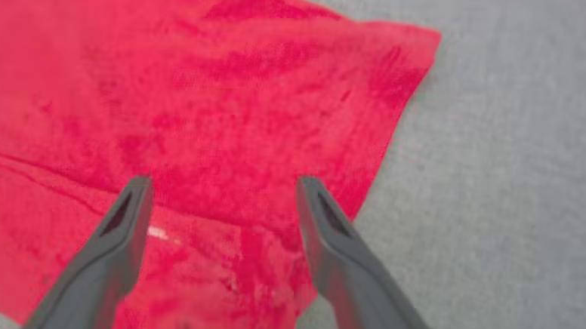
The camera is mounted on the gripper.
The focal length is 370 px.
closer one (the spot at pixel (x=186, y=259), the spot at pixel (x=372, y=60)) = the spot at pixel (x=186, y=259)
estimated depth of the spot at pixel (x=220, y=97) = 8 inches
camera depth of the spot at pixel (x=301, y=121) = 8 inches
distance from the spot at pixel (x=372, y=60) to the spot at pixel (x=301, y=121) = 2 inches
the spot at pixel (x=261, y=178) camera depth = 7 inches
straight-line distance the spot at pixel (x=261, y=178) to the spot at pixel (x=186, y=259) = 2 inches
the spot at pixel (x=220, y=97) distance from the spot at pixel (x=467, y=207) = 5 inches
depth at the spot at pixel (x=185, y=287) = 6 inches
